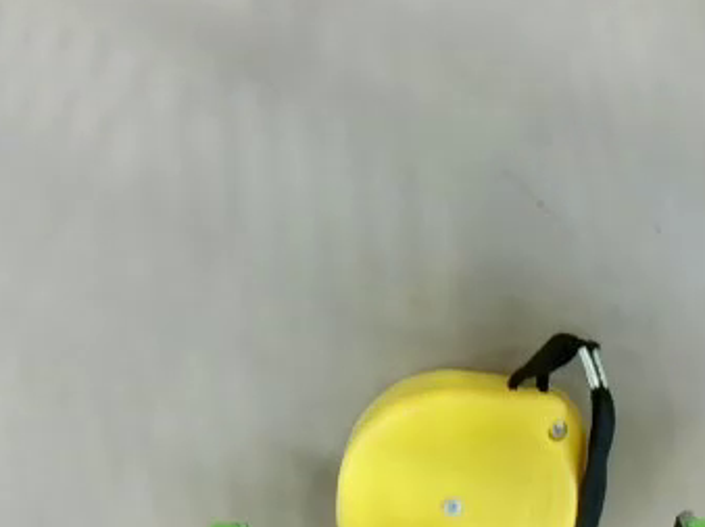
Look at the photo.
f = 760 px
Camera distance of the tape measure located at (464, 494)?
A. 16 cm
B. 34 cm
A.
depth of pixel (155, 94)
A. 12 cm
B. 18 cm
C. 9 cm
B.
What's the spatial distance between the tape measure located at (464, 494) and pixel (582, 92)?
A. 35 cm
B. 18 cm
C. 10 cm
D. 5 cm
C.
